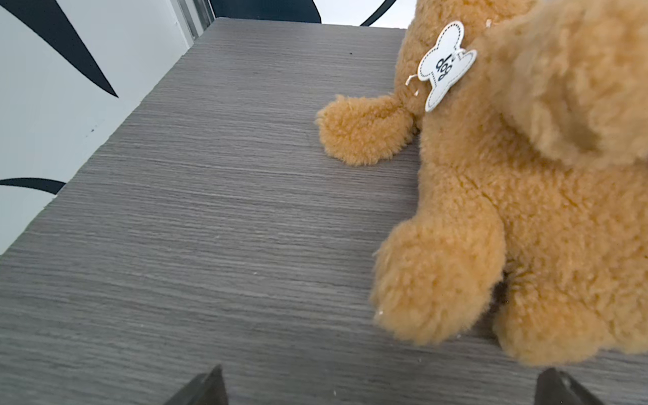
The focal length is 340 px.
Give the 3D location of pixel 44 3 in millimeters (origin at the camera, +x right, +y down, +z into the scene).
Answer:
(-224, -152, 312)

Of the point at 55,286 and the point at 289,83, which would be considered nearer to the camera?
the point at 55,286

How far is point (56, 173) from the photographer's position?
1.083ft

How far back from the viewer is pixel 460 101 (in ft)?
0.532

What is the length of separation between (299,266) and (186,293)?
6.4 centimetres

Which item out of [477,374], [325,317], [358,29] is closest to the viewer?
[477,374]

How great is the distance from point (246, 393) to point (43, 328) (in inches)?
4.76

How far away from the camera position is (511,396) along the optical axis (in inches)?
5.67

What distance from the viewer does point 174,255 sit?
0.222 m

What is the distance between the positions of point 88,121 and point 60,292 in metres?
0.196

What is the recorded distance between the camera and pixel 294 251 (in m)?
0.211

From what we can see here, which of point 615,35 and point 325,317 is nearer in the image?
point 615,35

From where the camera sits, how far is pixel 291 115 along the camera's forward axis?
0.304 meters

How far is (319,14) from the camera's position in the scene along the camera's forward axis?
0.442 m

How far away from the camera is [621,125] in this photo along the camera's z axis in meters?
0.075

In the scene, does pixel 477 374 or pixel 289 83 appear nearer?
pixel 477 374

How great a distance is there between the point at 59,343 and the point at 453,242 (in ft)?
0.675

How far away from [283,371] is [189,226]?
0.115 m

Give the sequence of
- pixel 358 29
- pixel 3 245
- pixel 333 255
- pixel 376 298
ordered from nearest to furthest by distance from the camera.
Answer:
pixel 376 298 → pixel 333 255 → pixel 3 245 → pixel 358 29

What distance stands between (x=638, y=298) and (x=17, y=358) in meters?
0.286

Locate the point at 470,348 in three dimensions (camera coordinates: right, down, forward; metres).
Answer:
(0.074, 0.068, 0.160)

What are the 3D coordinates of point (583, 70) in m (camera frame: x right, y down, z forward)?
(0.062, -0.030, 0.073)

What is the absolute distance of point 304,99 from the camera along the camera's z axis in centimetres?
32.0
